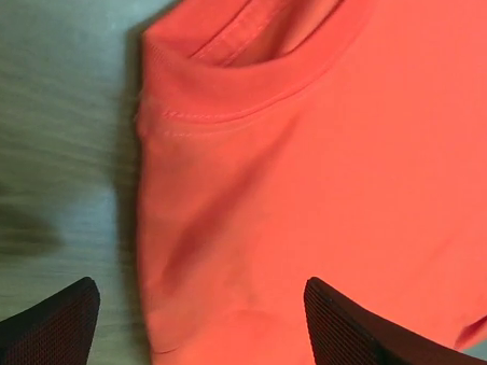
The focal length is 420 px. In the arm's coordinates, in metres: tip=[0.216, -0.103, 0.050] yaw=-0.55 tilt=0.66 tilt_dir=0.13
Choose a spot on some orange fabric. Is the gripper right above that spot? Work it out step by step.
Orange fabric: at (348, 130)
Spot straight below the gripper: (162, 242)
Gap right in the picture ≈ 0.111 m
Gap up in the picture ≈ 0.029 m
Picture right, in the arm's axes = (cos(yaw), sin(yaw)) = (cos(-0.55), sin(-0.55)) = (0.853, -0.523)
Picture up, in the arm's axes = (-sin(yaw), cos(yaw)) = (0.523, 0.853)
Move = gap right · picture right + gap up · picture up = 0.111 · (0.853, -0.523) + 0.029 · (0.523, 0.853) = (0.110, -0.033) m
New position = tip + move = (0.216, -0.103) + (0.110, -0.033) = (0.326, -0.136) m
Distance to move = √(0.110² + (-0.033)²) = 0.115 m
Lined up (within 0.02 m)? 0.115 ≥ 0.02, so no
